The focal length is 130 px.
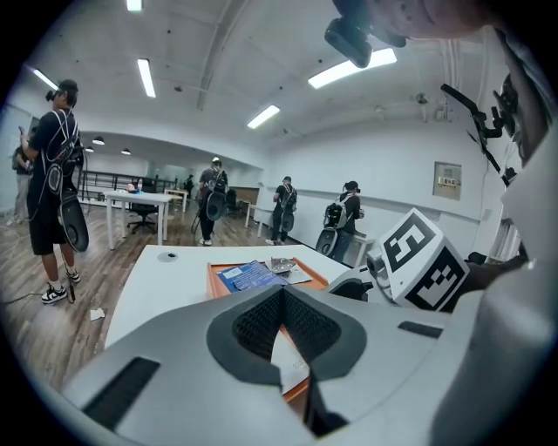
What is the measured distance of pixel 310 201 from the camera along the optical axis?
3.23m

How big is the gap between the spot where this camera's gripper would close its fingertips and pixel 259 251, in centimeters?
49.4

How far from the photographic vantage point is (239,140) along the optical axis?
3.84m

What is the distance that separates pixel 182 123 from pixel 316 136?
382.1 cm

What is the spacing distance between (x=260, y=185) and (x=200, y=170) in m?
2.66

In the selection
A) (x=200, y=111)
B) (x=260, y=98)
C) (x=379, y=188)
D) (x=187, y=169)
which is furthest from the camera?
(x=187, y=169)

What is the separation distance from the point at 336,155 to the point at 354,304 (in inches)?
125.77

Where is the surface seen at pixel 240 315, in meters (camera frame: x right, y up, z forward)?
(-0.023, -0.054, 0.063)

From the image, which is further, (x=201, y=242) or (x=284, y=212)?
(x=284, y=212)

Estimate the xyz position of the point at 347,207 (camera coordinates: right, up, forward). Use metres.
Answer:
(0.904, 0.176, 1.693)

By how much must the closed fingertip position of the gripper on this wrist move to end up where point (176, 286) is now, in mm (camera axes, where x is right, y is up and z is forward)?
(-257, -103, 134)

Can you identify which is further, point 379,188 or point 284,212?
point 284,212

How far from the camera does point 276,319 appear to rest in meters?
0.09

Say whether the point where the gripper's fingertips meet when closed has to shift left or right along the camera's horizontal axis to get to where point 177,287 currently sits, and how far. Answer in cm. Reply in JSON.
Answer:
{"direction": "left", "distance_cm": 25.4}

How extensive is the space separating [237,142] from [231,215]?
289.1cm

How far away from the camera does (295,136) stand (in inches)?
139.38

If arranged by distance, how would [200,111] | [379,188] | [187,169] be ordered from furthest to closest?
[187,169] → [200,111] → [379,188]

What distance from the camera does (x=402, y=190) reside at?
1.69 m

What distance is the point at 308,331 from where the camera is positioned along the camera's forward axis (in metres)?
0.07

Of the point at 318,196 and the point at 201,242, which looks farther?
the point at 318,196

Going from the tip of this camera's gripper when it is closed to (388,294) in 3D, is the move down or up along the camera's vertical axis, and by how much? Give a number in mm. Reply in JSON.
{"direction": "down", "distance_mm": 23}

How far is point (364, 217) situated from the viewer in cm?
224.1

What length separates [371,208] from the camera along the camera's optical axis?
2141mm

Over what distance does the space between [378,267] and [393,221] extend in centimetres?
248.5

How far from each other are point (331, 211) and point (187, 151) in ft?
18.52

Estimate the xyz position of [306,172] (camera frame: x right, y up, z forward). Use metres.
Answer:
(0.651, 1.248, 3.296)

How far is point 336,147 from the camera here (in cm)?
263.4
